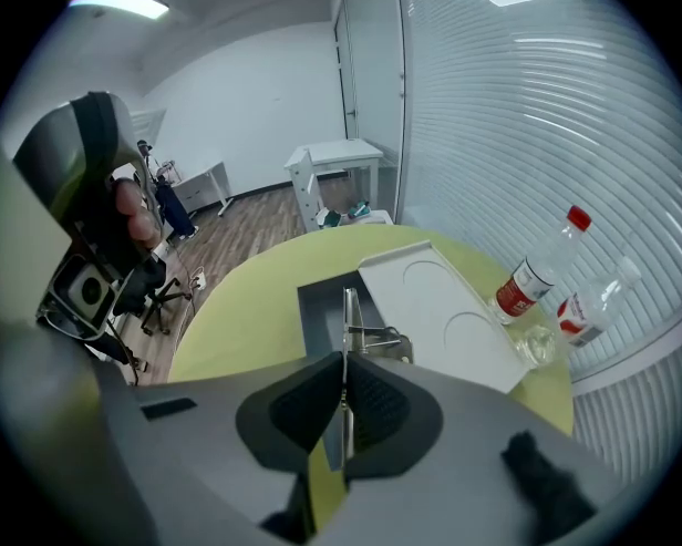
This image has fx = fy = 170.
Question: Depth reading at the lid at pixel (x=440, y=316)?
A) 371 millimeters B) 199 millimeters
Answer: B

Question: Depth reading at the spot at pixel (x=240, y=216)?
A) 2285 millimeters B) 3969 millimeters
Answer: A

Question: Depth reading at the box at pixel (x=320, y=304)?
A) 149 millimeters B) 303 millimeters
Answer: B

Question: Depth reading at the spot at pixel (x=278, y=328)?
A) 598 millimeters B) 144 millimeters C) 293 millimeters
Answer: C

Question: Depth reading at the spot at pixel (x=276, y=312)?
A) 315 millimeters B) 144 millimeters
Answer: A

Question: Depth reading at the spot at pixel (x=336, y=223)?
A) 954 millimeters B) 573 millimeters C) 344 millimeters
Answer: A

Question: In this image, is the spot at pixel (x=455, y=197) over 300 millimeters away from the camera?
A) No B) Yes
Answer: B

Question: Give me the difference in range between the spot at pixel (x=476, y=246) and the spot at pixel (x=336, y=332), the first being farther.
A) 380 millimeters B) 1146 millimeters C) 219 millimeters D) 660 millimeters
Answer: C

